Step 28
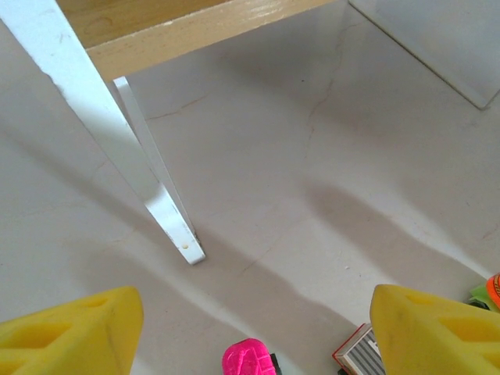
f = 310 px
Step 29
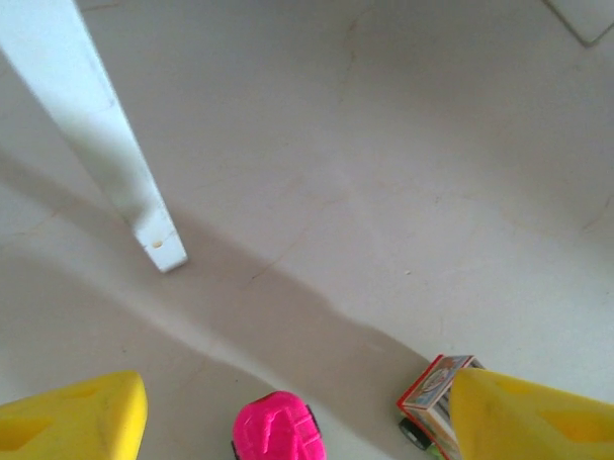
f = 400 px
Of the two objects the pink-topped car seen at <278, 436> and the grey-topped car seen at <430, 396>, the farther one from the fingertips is the grey-topped car.
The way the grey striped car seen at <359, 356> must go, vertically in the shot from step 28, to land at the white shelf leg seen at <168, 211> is up.
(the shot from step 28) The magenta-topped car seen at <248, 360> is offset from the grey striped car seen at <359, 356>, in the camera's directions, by 5.4 cm left, 0.4 cm down and 0.4 cm forward.
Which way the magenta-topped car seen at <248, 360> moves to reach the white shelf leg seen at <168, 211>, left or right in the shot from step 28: left.
